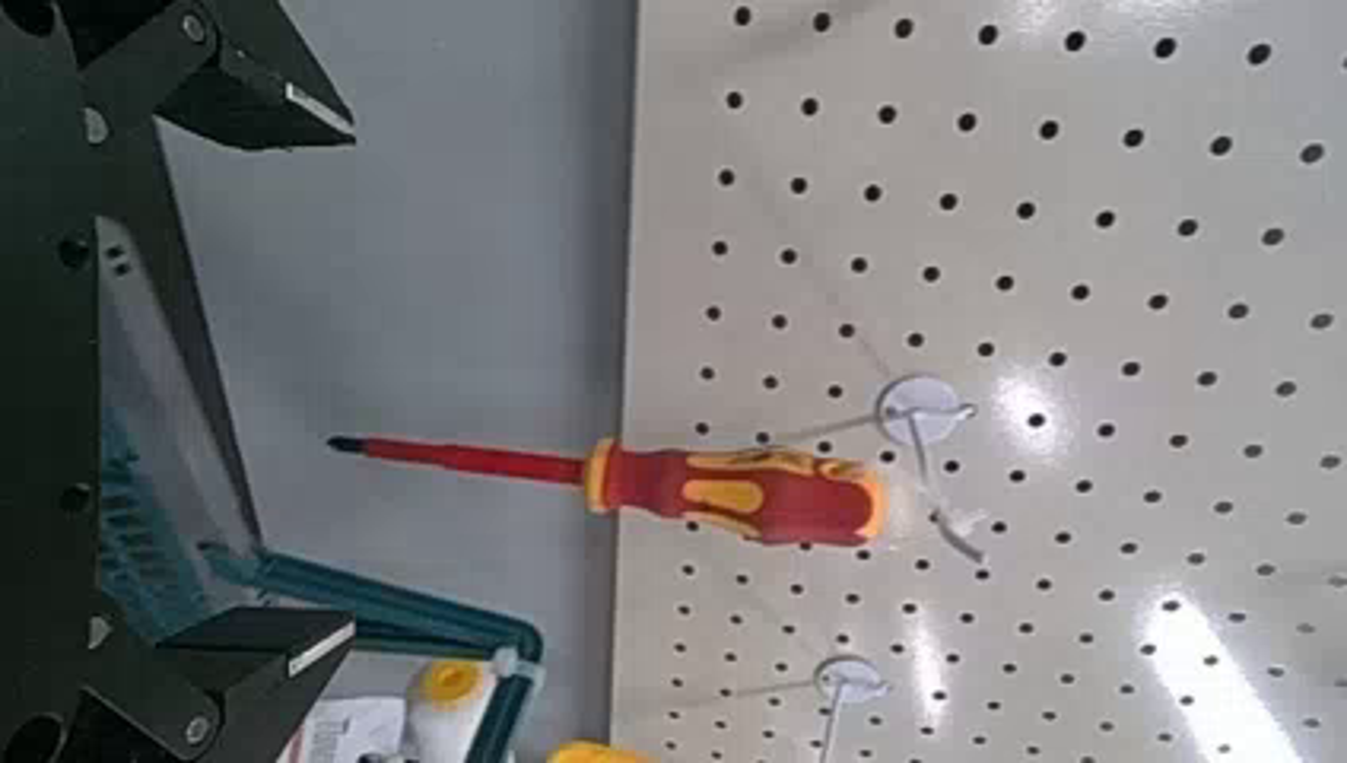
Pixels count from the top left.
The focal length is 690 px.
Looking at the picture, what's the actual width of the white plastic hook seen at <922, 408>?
1.6 inches.
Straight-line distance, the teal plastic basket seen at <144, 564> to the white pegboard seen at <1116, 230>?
15.0 inches.
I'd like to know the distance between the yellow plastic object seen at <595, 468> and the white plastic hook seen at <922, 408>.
6.0 inches.
